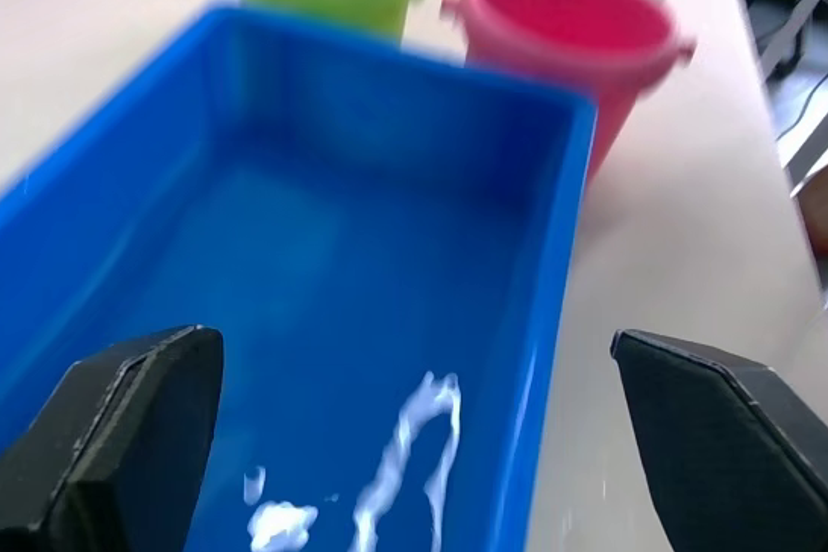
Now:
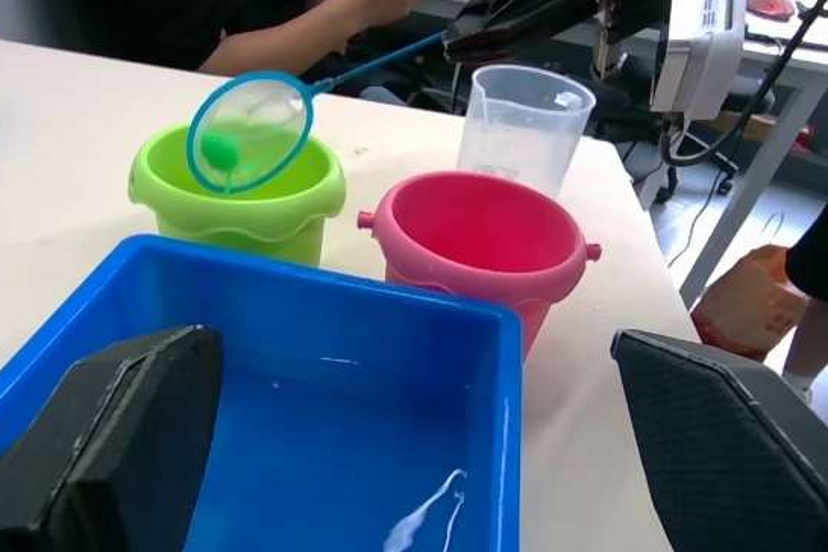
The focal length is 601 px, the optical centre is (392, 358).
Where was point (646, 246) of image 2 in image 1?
[751, 86]
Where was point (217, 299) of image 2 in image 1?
[292, 75]
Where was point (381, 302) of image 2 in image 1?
[458, 87]
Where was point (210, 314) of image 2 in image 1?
[283, 93]
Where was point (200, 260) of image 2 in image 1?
[278, 27]
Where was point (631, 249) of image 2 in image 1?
[733, 88]
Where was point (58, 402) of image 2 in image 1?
on the gripper
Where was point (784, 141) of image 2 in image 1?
out of view
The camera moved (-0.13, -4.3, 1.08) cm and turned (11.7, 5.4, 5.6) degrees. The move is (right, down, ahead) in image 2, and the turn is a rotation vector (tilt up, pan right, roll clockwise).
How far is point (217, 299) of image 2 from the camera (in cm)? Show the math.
Match in image 1: (292, 75)
Lens distortion: small
Corrected for the turn = (292, 75) rotated by (-11.7, -5.4, -5.6) degrees = (221, 222)
Disparity in y = 222 - 299 = -77 px
Pixels from centre = 222 - 358 = -136 px
Depth = (focal length · move down - pixels from centre · move ahead) / disparity = (601 · (-4.3) - (-136) · 1.08) / (-77) = (-2584.3 - (-146.88)) / (-77) = -2437.42 / (-77) = 31.7 cm
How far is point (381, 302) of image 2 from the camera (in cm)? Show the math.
Match in image 1: (458, 87)
Lens distortion: small
Corrected for the turn = (458, 87) rotated by (-11.7, -5.4, -5.6) degrees = (379, 223)
Disparity in y = 223 - 302 = -79 px
Pixels from centre = 223 - 358 = -135 px
Depth = (focal length · move down - pixels from centre · move ahead) / disparity = (601 · (-4.3) - (-135) · 1.08) / (-79) = (-2584.3 - (-145.8)) / (-79) = -2438.5 / (-79) = 30.9 cm
